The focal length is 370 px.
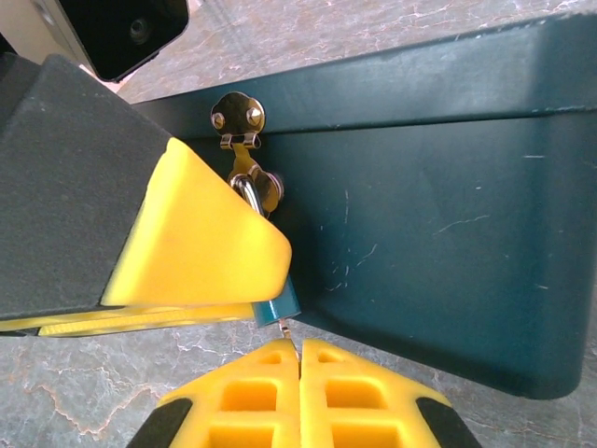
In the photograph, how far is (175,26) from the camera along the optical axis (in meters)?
0.14

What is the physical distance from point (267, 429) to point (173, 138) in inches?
2.33

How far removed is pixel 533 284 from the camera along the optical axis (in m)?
0.07

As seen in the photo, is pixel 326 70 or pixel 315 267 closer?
pixel 326 70

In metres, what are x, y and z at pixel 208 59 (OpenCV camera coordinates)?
(-0.135, -0.233, 0.523)

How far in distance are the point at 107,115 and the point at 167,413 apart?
5.9 cm

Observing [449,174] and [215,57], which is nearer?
[449,174]

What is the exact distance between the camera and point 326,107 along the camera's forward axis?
8.8 centimetres

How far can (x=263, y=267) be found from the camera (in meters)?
0.09

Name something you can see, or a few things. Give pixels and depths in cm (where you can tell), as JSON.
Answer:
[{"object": "padlock", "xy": [279, 305], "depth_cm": 9.0}, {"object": "brass hasp plate", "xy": [238, 116], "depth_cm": 10.7}, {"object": "thin key", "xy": [287, 328]}]

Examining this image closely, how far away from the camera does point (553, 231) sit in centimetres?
6.8

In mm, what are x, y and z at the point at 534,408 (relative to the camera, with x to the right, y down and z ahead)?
(94, 76, 146)

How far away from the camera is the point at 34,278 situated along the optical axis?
0.07 meters

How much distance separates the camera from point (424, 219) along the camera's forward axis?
0.08 metres

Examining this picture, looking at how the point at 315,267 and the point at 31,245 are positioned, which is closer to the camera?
the point at 31,245

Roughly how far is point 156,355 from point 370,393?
0.735 feet

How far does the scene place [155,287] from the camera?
0.07 meters
